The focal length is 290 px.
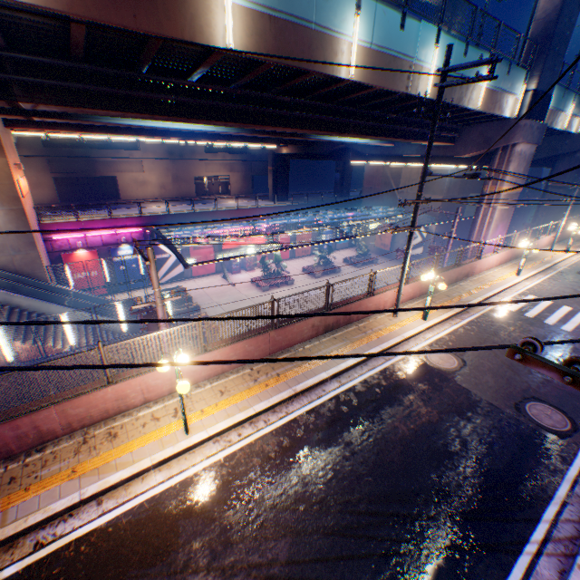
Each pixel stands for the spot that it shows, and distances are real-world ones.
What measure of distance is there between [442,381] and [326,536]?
6.38 meters

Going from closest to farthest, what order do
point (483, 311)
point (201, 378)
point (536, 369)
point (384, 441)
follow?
point (536, 369)
point (384, 441)
point (201, 378)
point (483, 311)

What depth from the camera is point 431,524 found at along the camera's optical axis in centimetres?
598

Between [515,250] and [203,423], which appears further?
[515,250]

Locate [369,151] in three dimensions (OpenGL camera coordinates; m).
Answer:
(7.74, 13.49, -28.30)

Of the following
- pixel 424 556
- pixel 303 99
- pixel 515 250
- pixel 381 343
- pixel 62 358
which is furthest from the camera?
pixel 515 250

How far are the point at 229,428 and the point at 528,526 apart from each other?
691 cm

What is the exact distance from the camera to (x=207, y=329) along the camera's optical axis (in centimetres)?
858

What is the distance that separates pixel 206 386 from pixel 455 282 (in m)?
15.5

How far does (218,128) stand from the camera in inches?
679

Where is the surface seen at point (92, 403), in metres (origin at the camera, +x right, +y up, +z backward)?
(-5.05, -2.91, -7.43)

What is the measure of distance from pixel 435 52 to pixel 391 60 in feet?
9.52

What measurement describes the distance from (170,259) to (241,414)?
83.2ft

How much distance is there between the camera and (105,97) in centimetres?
981

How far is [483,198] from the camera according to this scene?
70.4ft

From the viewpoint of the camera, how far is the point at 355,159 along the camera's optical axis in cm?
3161

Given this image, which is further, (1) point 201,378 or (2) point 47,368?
(1) point 201,378

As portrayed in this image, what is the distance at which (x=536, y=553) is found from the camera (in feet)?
18.3

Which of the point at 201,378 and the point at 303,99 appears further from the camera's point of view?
the point at 303,99

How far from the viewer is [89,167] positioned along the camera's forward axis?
131 ft

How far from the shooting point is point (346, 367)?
1012cm

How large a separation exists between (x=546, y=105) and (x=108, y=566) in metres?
30.4

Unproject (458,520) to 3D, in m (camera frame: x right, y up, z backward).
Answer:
(3.51, -4.81, -6.05)
